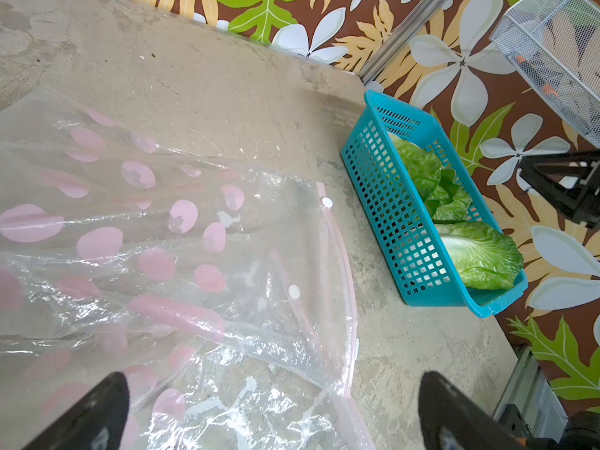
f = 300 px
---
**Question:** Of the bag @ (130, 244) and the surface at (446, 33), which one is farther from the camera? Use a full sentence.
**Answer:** Between the bag @ (130, 244) and the surface at (446, 33), the one that lies farther from the camera is the surface at (446, 33).

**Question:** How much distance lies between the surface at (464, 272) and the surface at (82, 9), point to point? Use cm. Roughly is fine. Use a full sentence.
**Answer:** Between the surface at (464, 272) and the surface at (82, 9), the distance is 60 centimeters.

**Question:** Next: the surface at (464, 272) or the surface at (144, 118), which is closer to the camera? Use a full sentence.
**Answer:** Of the surface at (464, 272) and the surface at (144, 118), nearest the camera position is the surface at (144, 118).

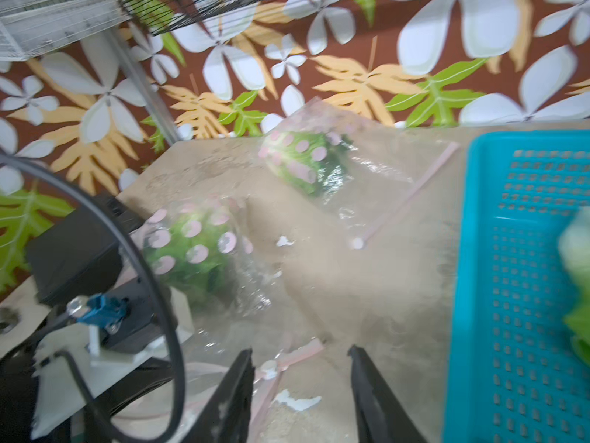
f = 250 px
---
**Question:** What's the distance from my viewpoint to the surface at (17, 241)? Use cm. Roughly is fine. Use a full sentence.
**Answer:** From the lens, the surface at (17, 241) is about 57 centimeters away.

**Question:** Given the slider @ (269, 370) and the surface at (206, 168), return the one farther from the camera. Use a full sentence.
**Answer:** Of the slider @ (269, 370) and the surface at (206, 168), the one farther from the camera is the surface at (206, 168).

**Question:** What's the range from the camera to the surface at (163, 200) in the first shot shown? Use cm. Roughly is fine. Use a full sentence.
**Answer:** The camera is separated from the surface at (163, 200) in the first shot shown by 30 centimeters.

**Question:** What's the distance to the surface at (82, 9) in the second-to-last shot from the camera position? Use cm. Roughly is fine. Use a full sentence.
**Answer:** The estimated depth of the surface at (82, 9) in the second-to-last shot from the camera is 34 centimeters.

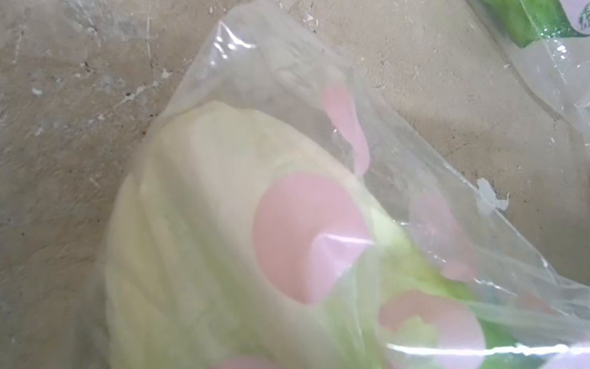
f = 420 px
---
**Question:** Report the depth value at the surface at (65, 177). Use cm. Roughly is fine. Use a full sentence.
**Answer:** The surface at (65, 177) is at a depth of 14 centimeters.

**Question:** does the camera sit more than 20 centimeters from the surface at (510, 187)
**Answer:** Yes

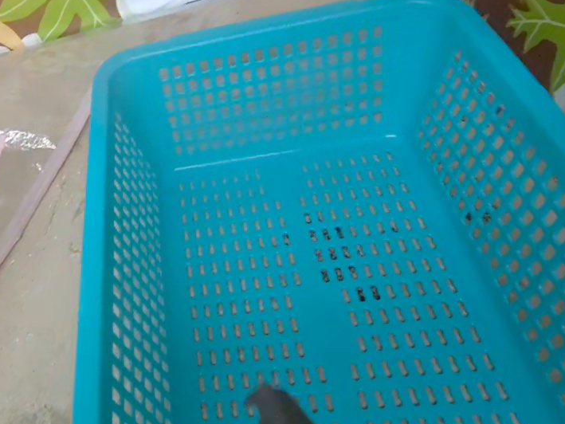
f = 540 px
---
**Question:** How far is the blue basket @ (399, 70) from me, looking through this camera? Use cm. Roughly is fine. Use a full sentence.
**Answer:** Seen from the camera, the blue basket @ (399, 70) lies at a depth of 44 centimeters.

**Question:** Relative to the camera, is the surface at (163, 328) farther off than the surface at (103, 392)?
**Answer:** Yes

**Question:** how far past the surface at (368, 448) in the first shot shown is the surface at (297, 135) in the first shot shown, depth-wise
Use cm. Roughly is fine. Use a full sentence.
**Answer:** From the viewpoint, the surface at (297, 135) in the first shot shown is farther than the surface at (368, 448) in the first shot shown by approximately 17 centimeters.

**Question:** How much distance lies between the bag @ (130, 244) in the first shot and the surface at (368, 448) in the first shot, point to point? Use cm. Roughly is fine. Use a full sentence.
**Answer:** In the real scene, the bag @ (130, 244) in the first shot and the surface at (368, 448) in the first shot are separated by 31 centimeters, point to point.

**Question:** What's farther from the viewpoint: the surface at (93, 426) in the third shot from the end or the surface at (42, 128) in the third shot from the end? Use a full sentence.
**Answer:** From the camera's viewpoint, the farther of the surface at (93, 426) in the third shot from the end and the surface at (42, 128) in the third shot from the end is the surface at (42, 128) in the third shot from the end.

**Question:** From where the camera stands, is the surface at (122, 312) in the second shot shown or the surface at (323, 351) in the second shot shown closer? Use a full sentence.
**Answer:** In the comparison between the surface at (122, 312) in the second shot shown and the surface at (323, 351) in the second shot shown, the closer to the camera is the surface at (122, 312) in the second shot shown.

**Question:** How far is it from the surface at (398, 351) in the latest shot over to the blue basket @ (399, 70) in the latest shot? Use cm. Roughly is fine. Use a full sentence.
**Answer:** From the surface at (398, 351) in the latest shot to the blue basket @ (399, 70) in the latest shot it is 19 centimeters.

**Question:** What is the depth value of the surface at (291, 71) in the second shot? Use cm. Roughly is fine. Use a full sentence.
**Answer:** The estimated depth of the surface at (291, 71) in the second shot from the camera is 59 centimeters.

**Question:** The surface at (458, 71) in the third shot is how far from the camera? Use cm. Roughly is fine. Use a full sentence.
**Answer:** Looking through the camera, the surface at (458, 71) in the third shot is about 25 centimeters away.

